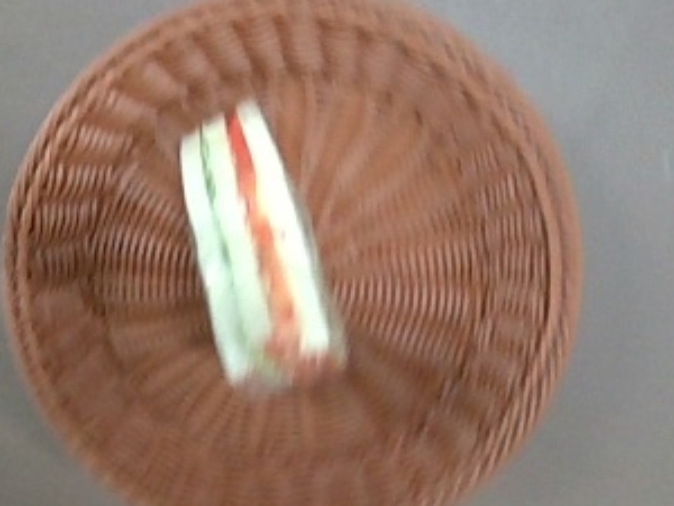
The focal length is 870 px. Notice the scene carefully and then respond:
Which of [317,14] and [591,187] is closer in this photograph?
[317,14]

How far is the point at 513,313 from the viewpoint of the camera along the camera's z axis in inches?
18.61

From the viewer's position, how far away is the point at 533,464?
52.1cm

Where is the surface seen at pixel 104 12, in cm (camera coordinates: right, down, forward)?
(-12.7, -13.0, 47.4)

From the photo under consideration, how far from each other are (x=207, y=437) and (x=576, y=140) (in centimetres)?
26.0

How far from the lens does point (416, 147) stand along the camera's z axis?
478mm

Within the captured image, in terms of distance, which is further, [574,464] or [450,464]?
[574,464]

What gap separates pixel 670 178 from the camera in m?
0.499

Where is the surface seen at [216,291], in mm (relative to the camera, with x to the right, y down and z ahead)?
(-55, 18, 394)

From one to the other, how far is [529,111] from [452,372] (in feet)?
0.482

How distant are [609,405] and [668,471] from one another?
54 millimetres

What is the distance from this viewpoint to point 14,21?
47.3cm

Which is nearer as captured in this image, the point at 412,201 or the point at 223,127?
the point at 223,127

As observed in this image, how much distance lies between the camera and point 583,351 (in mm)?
511

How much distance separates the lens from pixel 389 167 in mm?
480

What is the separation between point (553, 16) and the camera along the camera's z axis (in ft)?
1.589

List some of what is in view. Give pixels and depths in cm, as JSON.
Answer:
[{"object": "basket", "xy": [454, 378], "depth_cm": 49.2}, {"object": "sandwich", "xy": [259, 244], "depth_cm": 39.9}]

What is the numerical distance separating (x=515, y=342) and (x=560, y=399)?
2.73 inches
